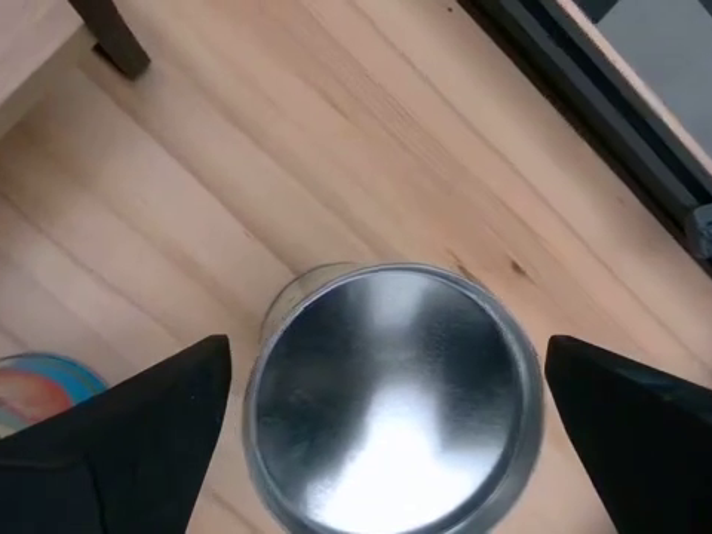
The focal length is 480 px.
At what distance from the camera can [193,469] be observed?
0.09 m

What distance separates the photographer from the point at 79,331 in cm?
18.7

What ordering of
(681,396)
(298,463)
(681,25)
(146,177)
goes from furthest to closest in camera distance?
(681,25) → (146,177) → (298,463) → (681,396)

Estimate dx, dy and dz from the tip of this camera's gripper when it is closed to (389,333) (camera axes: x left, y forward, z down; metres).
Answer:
(0.002, -0.001, -0.005)

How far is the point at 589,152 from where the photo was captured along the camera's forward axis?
0.731ft

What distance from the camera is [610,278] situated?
224 mm

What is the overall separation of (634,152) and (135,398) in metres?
0.21

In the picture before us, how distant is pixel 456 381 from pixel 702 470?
0.05m

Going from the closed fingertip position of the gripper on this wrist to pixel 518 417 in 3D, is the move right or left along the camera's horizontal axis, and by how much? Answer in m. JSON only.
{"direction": "right", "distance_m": 0.029}

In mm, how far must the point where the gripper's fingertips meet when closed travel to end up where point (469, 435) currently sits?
26

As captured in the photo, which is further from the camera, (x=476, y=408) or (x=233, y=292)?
(x=233, y=292)

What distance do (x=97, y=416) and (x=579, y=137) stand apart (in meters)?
0.22

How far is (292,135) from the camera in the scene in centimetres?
20.1

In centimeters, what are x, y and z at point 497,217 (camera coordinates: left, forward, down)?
(-6.3, 21.6, -2.2)

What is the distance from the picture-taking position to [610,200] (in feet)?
0.74

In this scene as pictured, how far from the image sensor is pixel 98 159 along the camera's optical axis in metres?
0.19

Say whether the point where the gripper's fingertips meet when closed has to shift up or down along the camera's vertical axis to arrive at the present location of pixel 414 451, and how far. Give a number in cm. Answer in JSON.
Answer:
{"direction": "down", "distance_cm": 2.2}

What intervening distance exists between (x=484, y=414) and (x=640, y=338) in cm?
15.4

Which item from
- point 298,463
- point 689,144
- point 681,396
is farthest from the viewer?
point 689,144

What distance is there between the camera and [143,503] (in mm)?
69

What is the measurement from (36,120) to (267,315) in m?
0.12

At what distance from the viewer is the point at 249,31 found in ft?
0.65

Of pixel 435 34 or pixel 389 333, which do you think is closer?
pixel 389 333

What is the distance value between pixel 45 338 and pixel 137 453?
0.488ft

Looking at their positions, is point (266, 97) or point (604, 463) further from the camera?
point (266, 97)

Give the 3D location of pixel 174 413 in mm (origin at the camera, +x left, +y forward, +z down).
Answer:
(30, 77, 24)

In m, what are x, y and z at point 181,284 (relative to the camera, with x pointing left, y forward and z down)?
(0.071, 0.193, 0.007)
